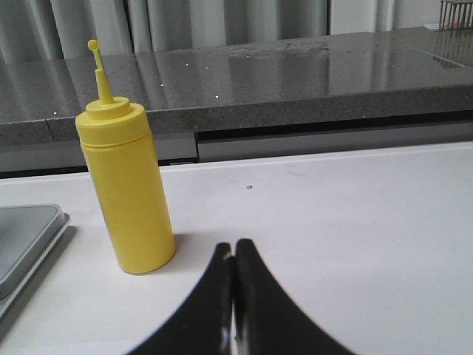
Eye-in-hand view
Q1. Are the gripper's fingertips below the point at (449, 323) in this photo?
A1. No.

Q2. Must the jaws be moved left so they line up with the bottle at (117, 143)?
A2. yes

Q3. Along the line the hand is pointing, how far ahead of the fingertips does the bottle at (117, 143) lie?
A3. 7.7 inches in the pointing direction.

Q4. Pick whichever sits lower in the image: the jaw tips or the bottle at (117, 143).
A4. In the image, the jaw tips appear lower than the bottle at (117, 143).

